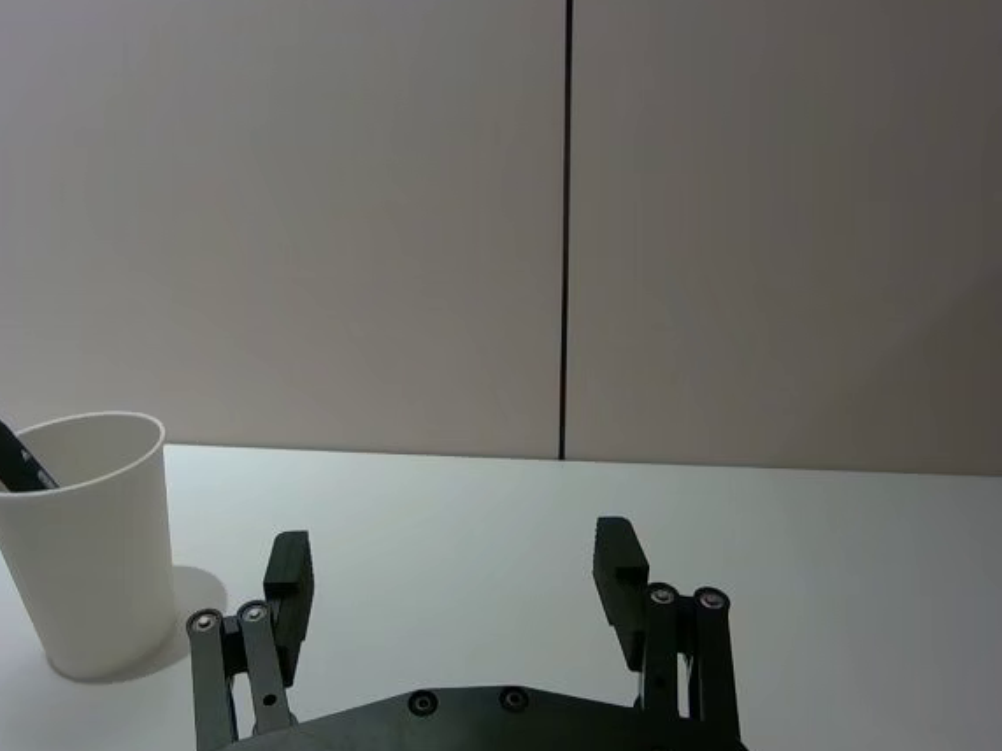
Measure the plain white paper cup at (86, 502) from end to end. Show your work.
True size: about 12.9 cm
Edge pixels: (49, 424), (155, 647)
Size in pixels = sqrt((155 - 49)^2 + (647 - 424)^2) = 247 px
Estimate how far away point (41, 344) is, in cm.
56.9
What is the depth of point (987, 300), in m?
0.456
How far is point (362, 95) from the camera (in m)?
0.470
